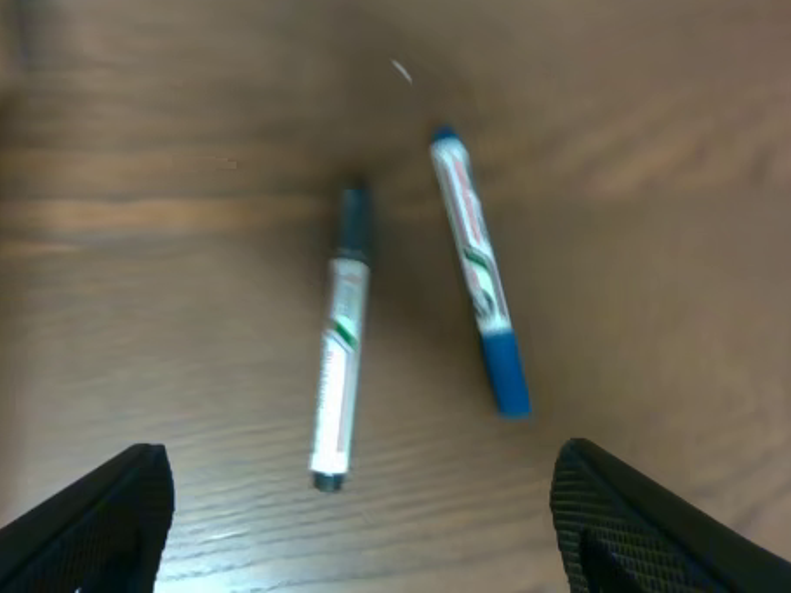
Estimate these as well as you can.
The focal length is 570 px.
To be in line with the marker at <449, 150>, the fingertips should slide 4.4 cm to the right.
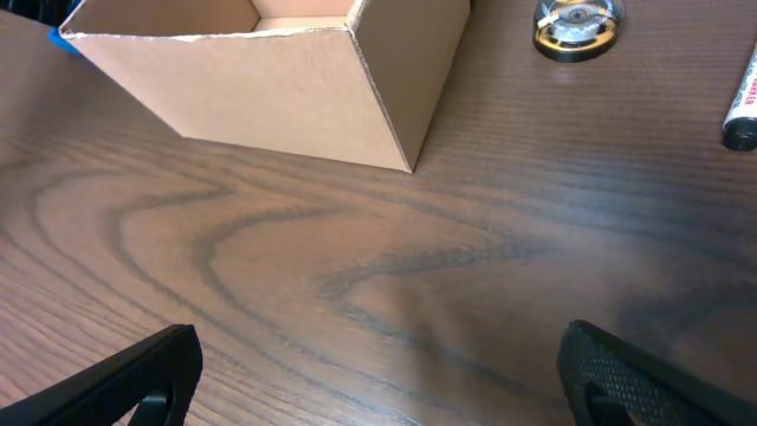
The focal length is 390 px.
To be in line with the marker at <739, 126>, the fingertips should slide 15.8 cm to the right.
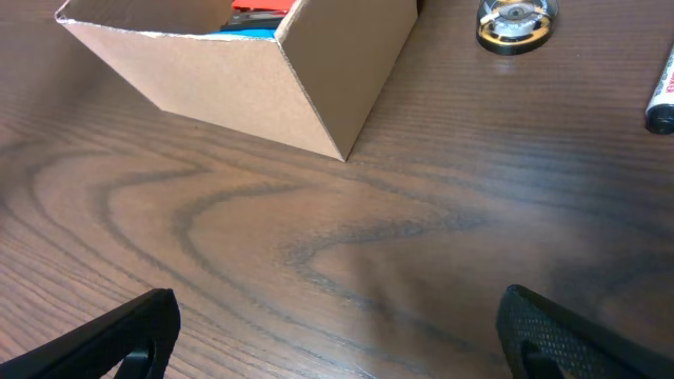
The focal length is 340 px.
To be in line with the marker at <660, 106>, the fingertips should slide 15.8 cm to the right.
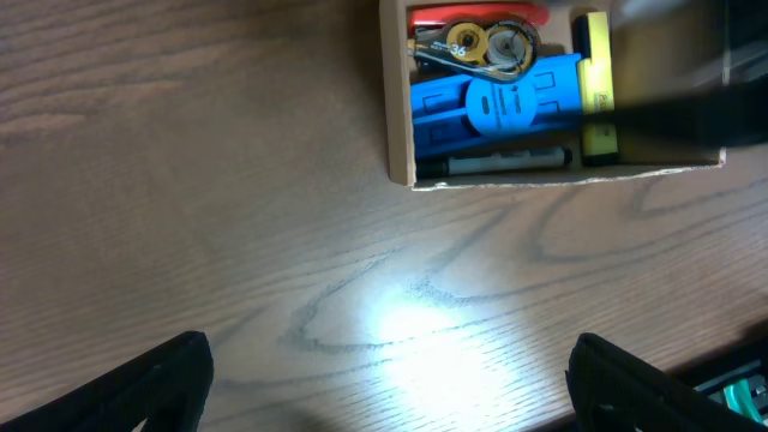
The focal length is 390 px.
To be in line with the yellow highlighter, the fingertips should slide 15.5 cm to the right.
